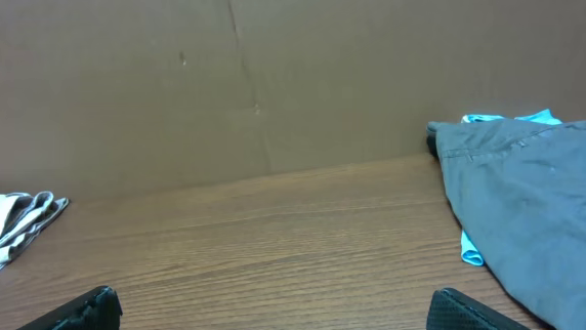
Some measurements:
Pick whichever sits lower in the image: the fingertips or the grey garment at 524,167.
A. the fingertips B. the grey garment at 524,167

A

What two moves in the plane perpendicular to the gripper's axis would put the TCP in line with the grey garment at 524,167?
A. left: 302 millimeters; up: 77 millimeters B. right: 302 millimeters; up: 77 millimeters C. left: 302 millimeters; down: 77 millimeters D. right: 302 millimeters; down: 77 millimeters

D

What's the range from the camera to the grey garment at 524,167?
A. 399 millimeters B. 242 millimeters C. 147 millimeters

A

